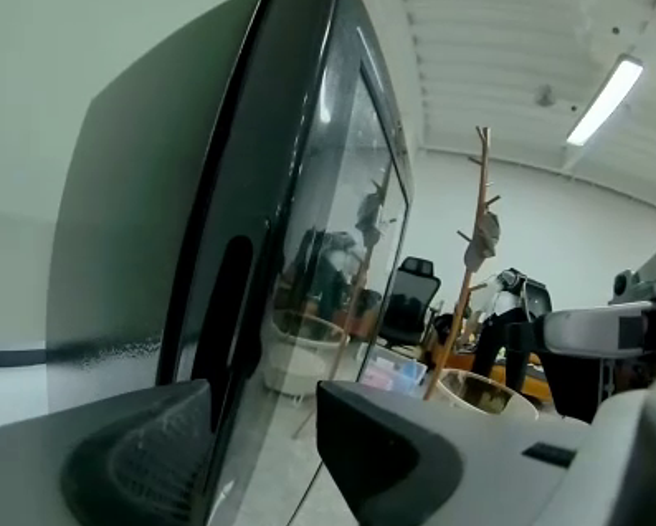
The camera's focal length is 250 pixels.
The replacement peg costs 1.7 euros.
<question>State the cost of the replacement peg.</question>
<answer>The replacement peg costs 1.7 euros.</answer>
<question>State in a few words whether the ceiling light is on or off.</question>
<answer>Switched on</answer>
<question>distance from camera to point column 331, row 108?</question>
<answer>10.0 cm</answer>
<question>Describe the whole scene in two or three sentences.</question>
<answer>A gripper's grey and black fingers reach around the edge of a dark, glossy panel that reflects the room. Behind it are a wooden pole with pegs, a black office chair, a round pale basket and some robotic equipment. The room has pale walls and a white ceiling with a long light.</answer>
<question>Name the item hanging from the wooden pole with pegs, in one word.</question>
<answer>Hat</answer>
